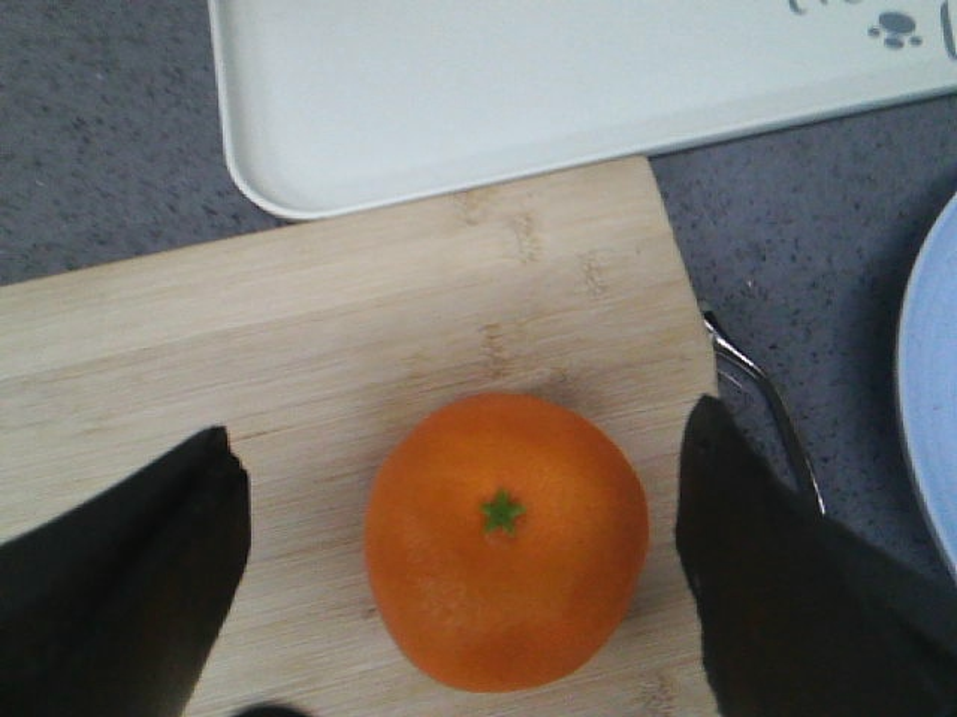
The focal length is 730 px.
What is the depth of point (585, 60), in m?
0.296
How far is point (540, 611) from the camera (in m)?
0.167
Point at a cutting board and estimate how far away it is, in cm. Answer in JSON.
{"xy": [314, 336], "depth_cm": 24.7}
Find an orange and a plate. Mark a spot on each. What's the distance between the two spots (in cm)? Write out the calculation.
Orange: pixel (506, 516), depth: about 17.2 cm
Plate: pixel (929, 314), depth: about 24.2 cm
Offset in the image plane: about 14.9 cm
Depth offset = 24.2 - 17.2 = 7.0 cm
Distance = sqrt(offset in the image plane^2 + depth offset^2) = sqrt(14.9^2 + 7.0^2) = 16.5 cm
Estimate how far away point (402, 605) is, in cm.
17.3
